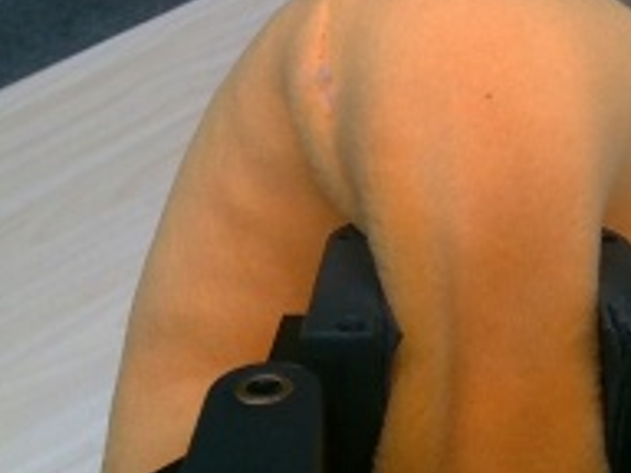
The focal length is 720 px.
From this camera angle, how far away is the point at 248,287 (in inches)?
4.61

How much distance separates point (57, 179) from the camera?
39.3 cm

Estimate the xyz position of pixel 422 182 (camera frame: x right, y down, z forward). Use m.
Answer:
(0.013, -0.006, 0.085)

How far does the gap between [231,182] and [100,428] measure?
0.230 m

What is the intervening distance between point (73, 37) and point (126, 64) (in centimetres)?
110.9

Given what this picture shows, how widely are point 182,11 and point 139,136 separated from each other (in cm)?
9.5

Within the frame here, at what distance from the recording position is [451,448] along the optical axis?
0.262 feet

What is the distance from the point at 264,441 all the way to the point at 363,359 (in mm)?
17

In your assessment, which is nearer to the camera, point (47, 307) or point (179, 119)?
point (47, 307)

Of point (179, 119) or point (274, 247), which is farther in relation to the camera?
point (179, 119)

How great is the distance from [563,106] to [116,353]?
28.1cm

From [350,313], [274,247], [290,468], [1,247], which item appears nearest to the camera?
[290,468]

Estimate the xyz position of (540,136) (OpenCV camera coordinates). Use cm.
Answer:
(2.8, -1.2, 8.5)

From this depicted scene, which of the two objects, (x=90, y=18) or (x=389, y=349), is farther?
(x=90, y=18)

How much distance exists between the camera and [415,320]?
0.271ft

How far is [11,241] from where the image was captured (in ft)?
1.238

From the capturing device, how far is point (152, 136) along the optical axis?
395mm

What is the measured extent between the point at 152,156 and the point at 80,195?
0.134ft

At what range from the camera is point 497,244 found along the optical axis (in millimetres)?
83

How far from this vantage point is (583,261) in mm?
84

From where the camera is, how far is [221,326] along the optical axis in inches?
4.62

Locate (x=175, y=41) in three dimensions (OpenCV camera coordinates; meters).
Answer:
(-0.079, -0.114, 0.430)

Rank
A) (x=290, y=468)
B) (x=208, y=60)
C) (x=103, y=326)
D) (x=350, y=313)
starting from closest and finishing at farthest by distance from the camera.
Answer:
(x=290, y=468), (x=350, y=313), (x=103, y=326), (x=208, y=60)
